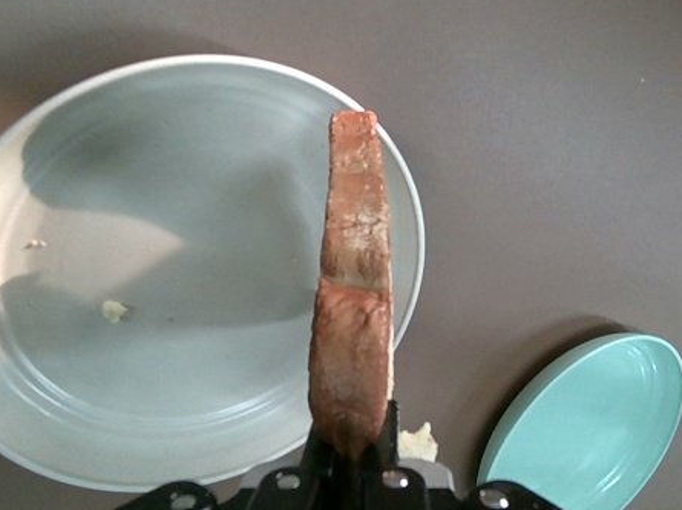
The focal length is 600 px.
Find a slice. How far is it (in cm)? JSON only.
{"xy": [351, 372], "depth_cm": 13.3}
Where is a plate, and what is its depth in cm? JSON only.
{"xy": [161, 189], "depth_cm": 25.0}
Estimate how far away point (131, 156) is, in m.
0.240
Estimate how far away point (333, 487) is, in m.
0.131
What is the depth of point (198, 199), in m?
0.259
